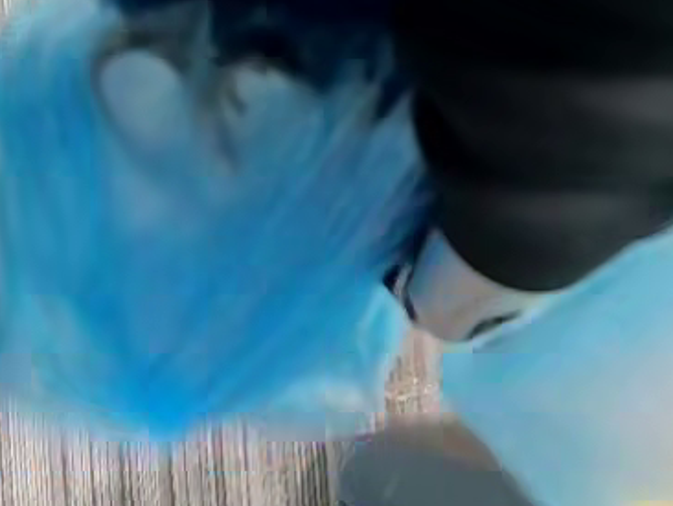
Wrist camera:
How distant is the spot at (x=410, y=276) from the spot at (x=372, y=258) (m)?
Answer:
0.008 metres
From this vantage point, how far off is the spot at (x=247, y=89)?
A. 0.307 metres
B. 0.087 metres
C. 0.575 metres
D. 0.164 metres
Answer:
B
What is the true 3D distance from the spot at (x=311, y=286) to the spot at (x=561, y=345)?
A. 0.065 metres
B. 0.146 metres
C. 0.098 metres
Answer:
A
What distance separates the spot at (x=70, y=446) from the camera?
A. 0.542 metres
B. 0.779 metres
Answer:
A
